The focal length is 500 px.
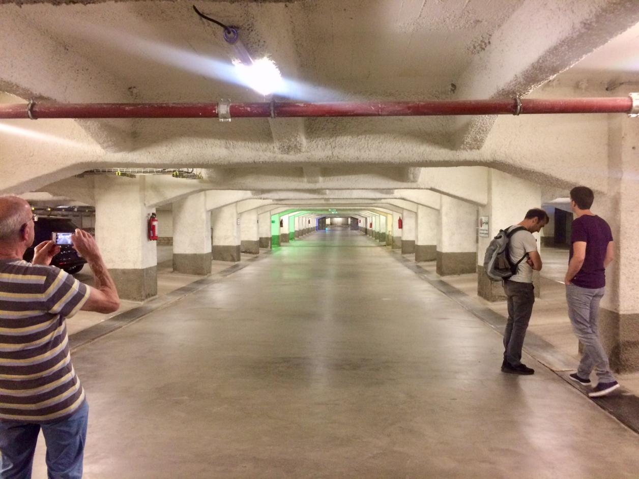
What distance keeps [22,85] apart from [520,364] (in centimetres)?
569

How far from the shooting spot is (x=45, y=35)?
166 inches

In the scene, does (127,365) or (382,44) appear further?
(127,365)

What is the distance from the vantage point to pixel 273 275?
15.9 meters

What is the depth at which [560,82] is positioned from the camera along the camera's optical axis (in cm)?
582

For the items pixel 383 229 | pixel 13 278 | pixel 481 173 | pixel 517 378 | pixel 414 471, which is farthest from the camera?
pixel 383 229

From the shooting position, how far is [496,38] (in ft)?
14.1

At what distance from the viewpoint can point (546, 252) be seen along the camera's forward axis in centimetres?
2427

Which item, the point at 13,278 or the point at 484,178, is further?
the point at 484,178

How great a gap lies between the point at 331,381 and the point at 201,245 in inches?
439

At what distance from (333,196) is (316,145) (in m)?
10.1

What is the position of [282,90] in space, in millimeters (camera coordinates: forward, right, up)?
(4594, -341, 1381)

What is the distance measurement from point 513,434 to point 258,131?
14.3 ft

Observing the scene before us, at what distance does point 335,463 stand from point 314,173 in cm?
642

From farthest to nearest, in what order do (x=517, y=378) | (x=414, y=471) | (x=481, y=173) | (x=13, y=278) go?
(x=481, y=173), (x=517, y=378), (x=414, y=471), (x=13, y=278)

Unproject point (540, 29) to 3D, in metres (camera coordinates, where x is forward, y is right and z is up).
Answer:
(3.52, 1.56, 1.49)

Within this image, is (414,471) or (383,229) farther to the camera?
(383,229)

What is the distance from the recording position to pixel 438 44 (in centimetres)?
451

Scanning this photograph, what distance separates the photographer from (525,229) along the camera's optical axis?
5.53 meters

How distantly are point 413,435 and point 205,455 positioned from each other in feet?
5.36

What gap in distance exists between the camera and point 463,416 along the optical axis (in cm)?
439

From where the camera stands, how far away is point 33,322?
2.17 metres

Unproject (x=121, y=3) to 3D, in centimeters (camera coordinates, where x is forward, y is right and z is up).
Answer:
(364, -145, 173)
